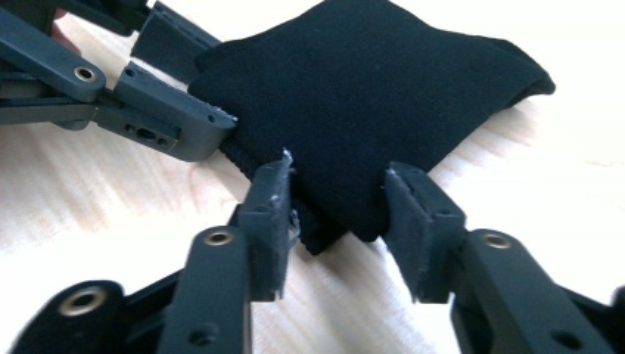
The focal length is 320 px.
With the point at x=313, y=33 set to zero depth, the point at x=98, y=31 sits at six centimetres.
When the point at x=192, y=121 and the point at x=67, y=30 are compared by distance to the camera, the closer is the point at x=192, y=121.
Behind the point at x=286, y=137, at a greater camera distance, sits the point at x=485, y=139, by four centimetres.
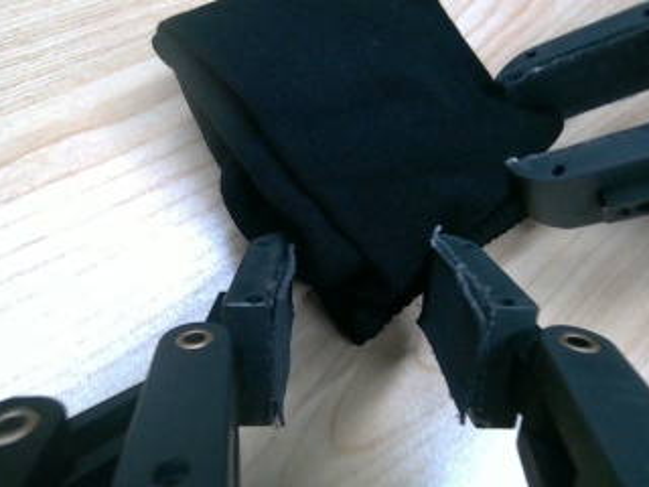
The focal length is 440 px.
When the point at x=435, y=86 and the point at x=526, y=374 are compared by distance to the camera, the closer is the point at x=526, y=374.
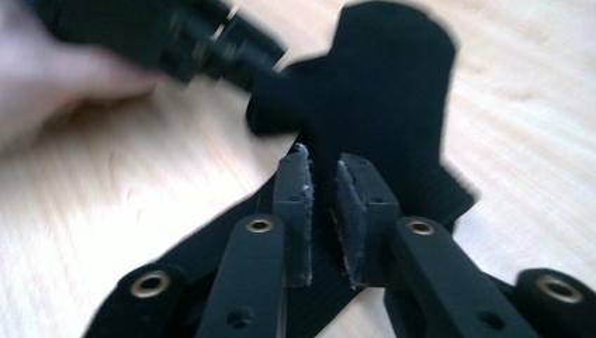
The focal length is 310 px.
When the point at x=51, y=49 and the point at x=221, y=86 are compared by distance to the camera, the closer is the point at x=51, y=49.
